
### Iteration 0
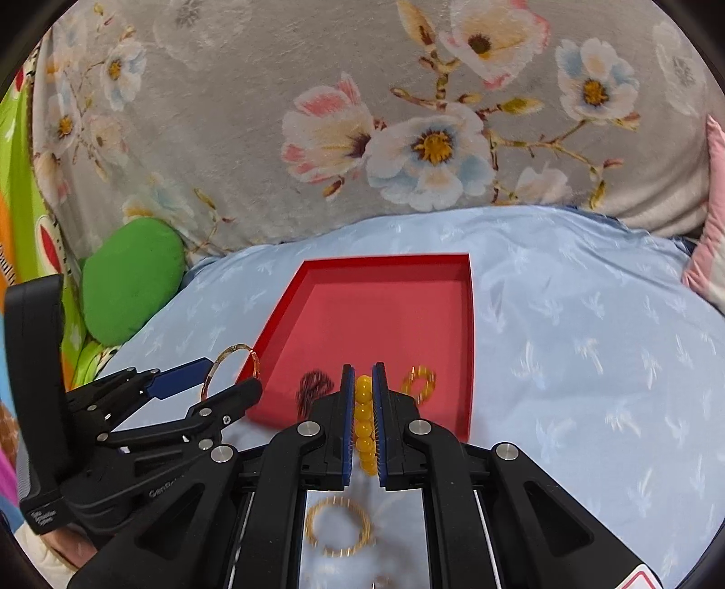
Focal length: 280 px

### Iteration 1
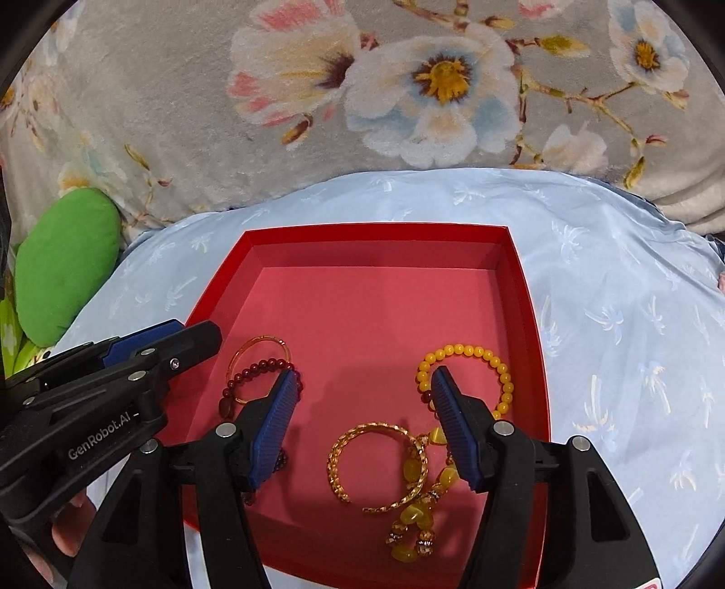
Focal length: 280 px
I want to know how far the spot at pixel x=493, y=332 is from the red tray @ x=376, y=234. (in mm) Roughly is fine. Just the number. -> 122
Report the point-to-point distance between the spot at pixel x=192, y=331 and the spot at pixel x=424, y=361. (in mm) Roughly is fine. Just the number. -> 144
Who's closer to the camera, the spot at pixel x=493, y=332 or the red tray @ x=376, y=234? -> spot at pixel x=493, y=332
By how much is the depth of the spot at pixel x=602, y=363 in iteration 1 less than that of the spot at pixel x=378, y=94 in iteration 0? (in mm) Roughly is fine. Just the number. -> 175
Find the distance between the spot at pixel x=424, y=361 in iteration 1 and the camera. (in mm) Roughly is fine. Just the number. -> 185
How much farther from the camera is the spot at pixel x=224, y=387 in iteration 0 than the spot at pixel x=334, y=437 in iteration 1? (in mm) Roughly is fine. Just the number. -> 165
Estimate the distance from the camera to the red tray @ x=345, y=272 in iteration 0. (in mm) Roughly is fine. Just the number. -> 413
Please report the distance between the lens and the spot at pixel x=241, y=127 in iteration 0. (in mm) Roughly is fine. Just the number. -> 383
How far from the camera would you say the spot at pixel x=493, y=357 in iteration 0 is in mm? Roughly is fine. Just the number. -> 280
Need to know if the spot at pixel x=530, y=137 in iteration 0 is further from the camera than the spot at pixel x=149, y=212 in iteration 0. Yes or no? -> No
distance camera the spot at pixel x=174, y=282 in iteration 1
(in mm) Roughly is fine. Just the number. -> 288
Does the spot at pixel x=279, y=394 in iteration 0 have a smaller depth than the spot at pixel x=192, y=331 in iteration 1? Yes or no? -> No
